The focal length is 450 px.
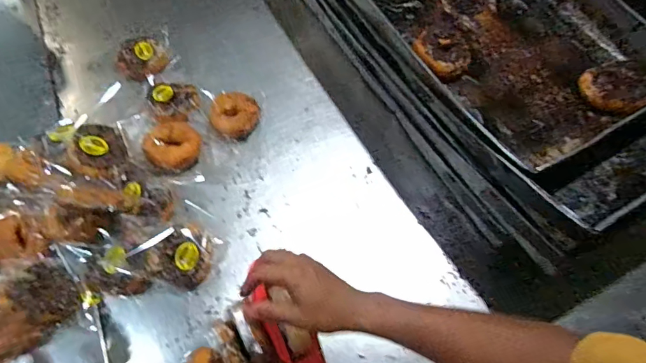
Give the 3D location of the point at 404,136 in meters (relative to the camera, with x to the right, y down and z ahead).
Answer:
(0.154, -0.085, 0.850)

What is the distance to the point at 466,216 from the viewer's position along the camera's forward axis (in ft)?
2.548

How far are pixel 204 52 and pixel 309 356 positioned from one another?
0.644m

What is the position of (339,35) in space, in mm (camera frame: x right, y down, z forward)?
(33, -293, 902)

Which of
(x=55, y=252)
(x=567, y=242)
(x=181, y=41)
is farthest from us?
(x=181, y=41)

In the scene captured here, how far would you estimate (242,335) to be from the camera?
1.918 feet

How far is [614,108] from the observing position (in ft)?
2.318

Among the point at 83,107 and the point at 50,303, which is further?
the point at 83,107

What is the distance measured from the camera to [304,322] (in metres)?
0.474

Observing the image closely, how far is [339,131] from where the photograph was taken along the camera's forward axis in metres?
0.850

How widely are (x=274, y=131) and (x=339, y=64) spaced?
0.737 feet

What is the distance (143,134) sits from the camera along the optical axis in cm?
77.8

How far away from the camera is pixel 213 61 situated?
92.0 centimetres

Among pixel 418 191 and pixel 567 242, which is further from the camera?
pixel 418 191

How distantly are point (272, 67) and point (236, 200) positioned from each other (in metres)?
0.302

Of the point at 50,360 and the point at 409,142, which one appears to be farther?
the point at 409,142

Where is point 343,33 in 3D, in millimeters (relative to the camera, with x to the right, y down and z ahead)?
(39, -289, 876)

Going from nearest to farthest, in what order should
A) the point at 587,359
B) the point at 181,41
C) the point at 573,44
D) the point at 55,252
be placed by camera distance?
1. the point at 587,359
2. the point at 55,252
3. the point at 573,44
4. the point at 181,41

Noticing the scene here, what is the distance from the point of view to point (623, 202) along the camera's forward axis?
2.078 ft

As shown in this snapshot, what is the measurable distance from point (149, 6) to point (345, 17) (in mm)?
463

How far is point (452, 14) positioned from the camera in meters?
0.790

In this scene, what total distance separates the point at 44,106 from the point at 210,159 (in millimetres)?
349

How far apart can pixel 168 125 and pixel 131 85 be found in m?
0.138
